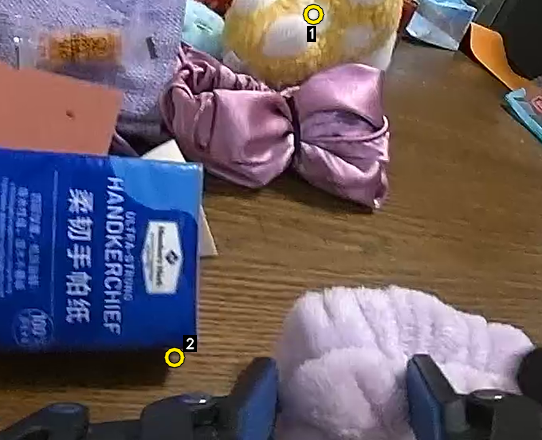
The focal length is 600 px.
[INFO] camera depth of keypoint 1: 10.7 inches.
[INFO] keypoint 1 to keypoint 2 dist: 6.9 inches.
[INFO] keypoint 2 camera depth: 7.1 inches.
